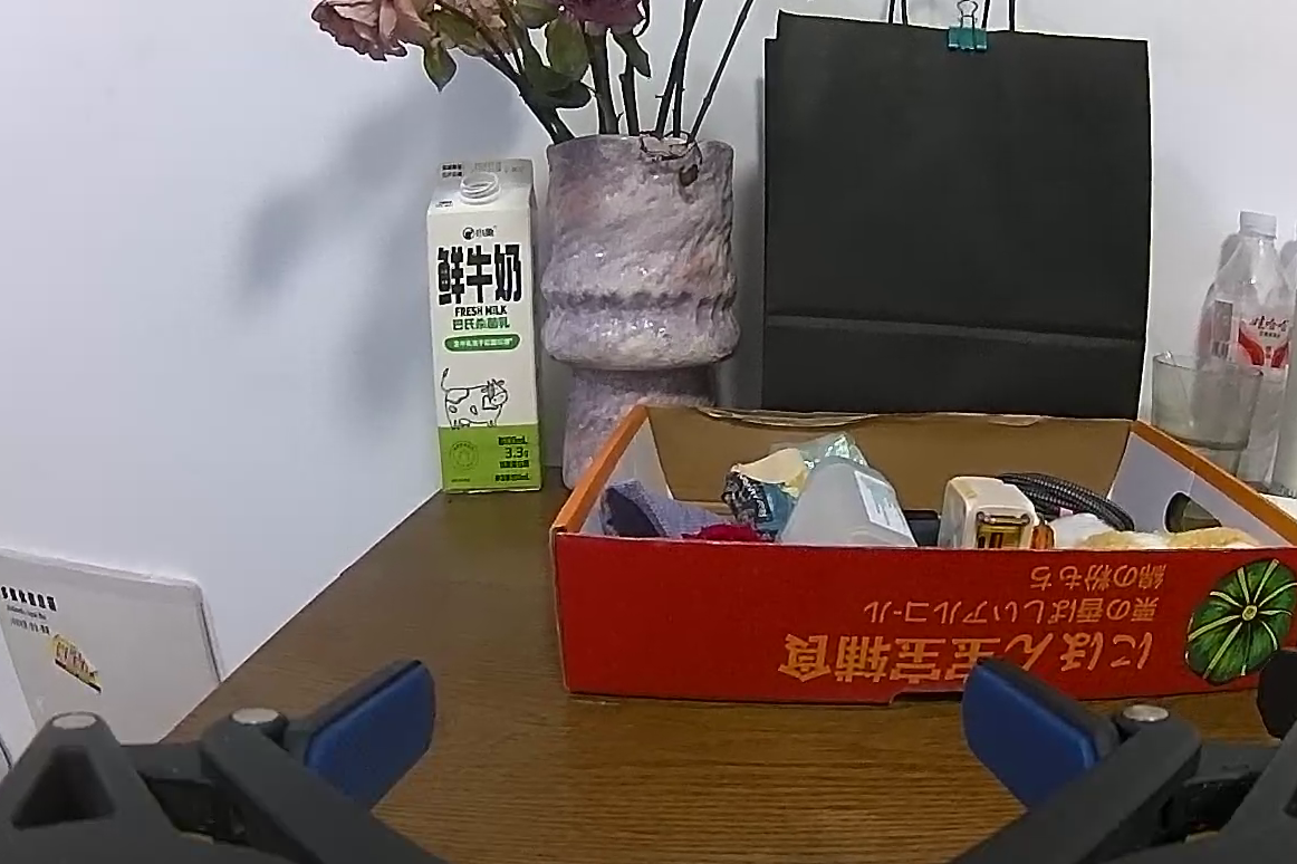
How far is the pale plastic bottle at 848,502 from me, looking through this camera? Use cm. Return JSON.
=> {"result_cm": 35.4}
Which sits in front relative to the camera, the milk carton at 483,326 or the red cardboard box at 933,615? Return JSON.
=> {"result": "red cardboard box"}
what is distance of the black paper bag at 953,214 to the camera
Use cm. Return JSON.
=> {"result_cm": 50.0}
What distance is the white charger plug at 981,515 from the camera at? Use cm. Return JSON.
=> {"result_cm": 34.9}
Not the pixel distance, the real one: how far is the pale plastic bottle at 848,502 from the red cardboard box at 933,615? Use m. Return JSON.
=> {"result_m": 0.069}
